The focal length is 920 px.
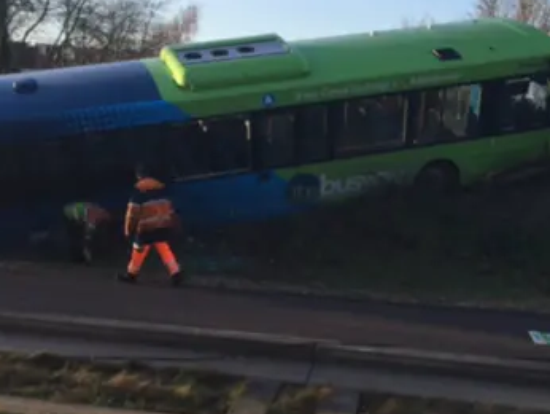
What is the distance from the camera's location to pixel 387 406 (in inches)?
295

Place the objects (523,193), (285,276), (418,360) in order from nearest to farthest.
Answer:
(418,360), (285,276), (523,193)

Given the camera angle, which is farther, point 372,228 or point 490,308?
point 372,228

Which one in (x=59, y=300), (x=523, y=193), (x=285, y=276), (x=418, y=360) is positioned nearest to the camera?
(x=418, y=360)

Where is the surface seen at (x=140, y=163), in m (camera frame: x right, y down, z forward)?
(-2.05, -0.67, 13.94)

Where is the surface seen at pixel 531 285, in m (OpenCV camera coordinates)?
(3.43, 1.05, 12.53)

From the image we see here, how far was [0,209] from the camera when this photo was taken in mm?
13632

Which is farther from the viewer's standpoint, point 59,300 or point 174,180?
point 174,180

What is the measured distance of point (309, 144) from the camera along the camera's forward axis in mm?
14669

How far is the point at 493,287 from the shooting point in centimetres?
1245

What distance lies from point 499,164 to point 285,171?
3883 millimetres

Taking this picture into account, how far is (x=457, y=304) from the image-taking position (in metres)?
11.4

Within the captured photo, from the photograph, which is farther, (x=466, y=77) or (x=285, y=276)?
(x=466, y=77)

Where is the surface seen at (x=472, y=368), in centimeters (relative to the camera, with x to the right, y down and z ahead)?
(178, 145, 843)

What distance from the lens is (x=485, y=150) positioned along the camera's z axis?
1567 cm

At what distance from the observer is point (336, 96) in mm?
14736

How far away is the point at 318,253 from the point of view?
44.5ft

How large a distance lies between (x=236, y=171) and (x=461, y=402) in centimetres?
729

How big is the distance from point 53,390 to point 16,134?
6.74 meters

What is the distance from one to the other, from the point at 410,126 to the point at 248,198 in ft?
9.72

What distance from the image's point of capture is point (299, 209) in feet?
48.4

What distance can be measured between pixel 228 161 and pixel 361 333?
211 inches

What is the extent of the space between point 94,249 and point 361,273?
3.93 meters
